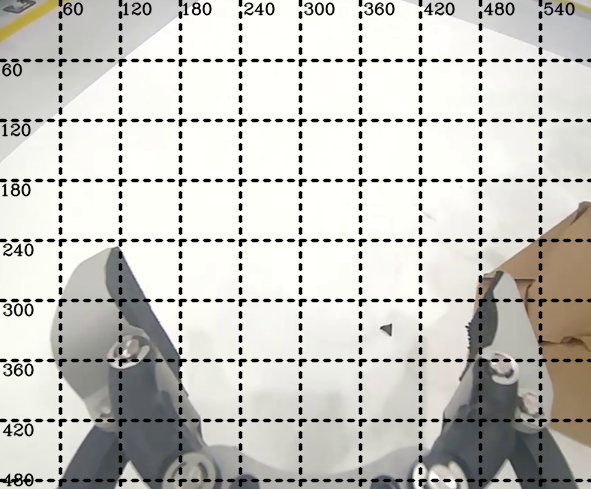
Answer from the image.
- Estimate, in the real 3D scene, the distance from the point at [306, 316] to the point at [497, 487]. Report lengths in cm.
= 13.0
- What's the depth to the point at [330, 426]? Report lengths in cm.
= 16.0
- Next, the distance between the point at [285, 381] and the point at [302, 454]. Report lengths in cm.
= 3.5
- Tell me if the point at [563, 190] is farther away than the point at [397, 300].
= Yes
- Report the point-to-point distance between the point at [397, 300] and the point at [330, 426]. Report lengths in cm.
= 8.3
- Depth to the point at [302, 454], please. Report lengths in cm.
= 15.3
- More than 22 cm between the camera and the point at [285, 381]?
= No
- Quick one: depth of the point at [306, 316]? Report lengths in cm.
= 19.3
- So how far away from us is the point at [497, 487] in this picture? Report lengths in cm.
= 14.7
